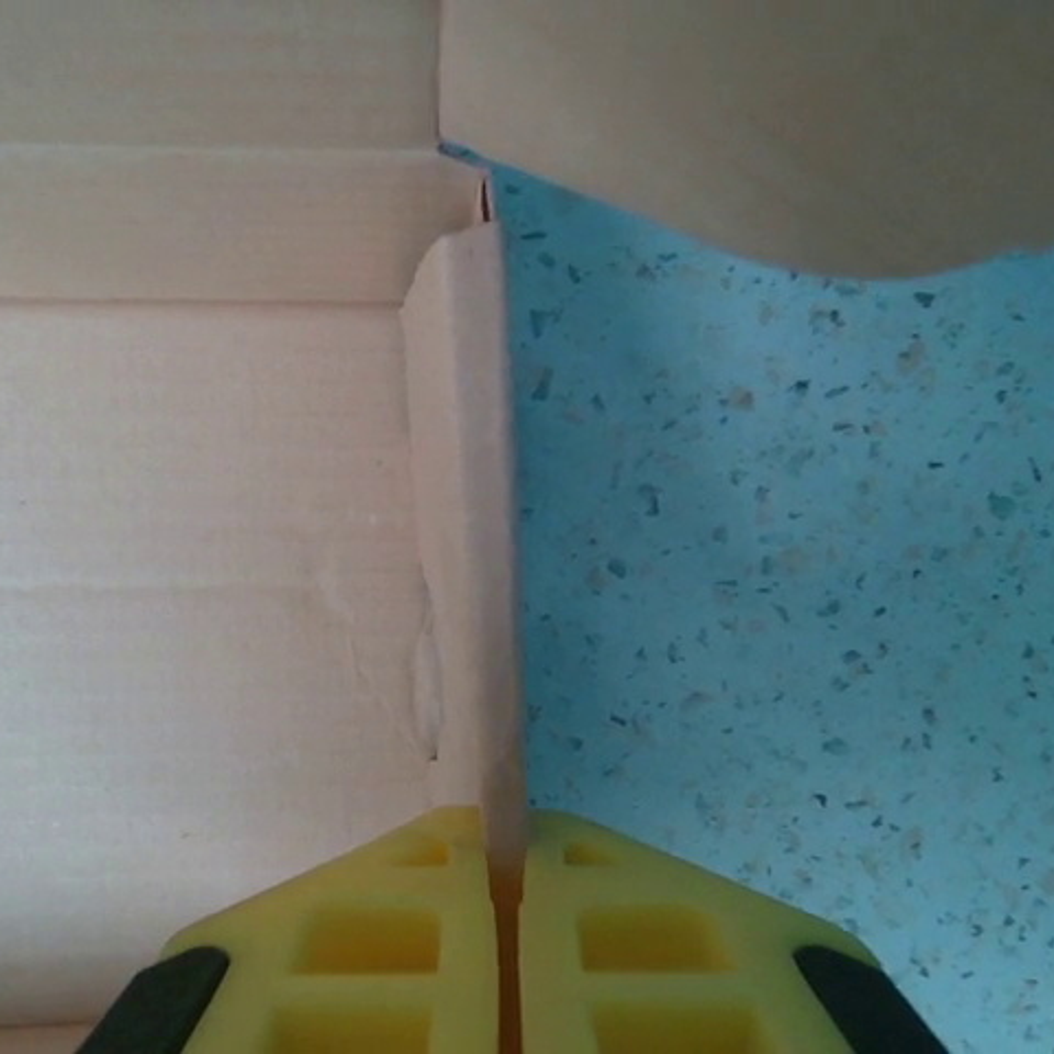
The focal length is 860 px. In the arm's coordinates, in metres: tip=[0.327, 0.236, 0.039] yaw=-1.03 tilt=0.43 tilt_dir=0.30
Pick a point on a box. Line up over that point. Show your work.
Box: pixel (152, 514)
Spot straight below the gripper: (484, 771)
Offset right in the image ≈ -0.045 m
Offset up in the image ≈ 0.038 m
Image right, in the arm's axes = (cos(yaw), sin(yaw)) = (cos(-1.03), sin(-1.03)) = (0.515, -0.857)
Image up, in the arm's axes = (-sin(yaw), cos(yaw)) = (0.857, 0.515)
Move = offset right × image right + offset up × image up = -0.045 × (0.515, -0.857) + 0.038 × (0.857, 0.515) = (0.009, 0.058) m
Target = tip + move = (0.327, 0.236) + (0.009, 0.058) = (0.336, 0.294) m
Length of the move = √(0.009² + 0.058²) = 0.059 m
Lined up before the move (within 0.02 m)? 0.059 ≥ 0.02, so no
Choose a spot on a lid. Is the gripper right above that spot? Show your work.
Lid: pixel (866, 137)
Spot straight below the gripper: (484, 771)
Offset right in the image ≈ 0.061 m
Offset up in the image ≈ 0.094 m
Image right, in the arm's axes = (cos(yaw), sin(yaw)) = (cos(-1.03), sin(-1.03)) = (0.515, -0.857)
Image up, in the arm's axes = (-sin(yaw), cos(yaw)) = (0.857, 0.515)
Move = offset right × image right + offset up × image up = 0.061 × (0.515, -0.857) + 0.094 × (0.857, 0.515) = (0.112, -0.004) m
Target = tip + move = (0.327, 0.236) + (0.112, -0.004) = (0.439, 0.232) m
Length of the move = √(0.112² + (-0.004)²) = 0.112 m
Lined up (within 0.02 m)? 0.112 ≥ 0.02, so no
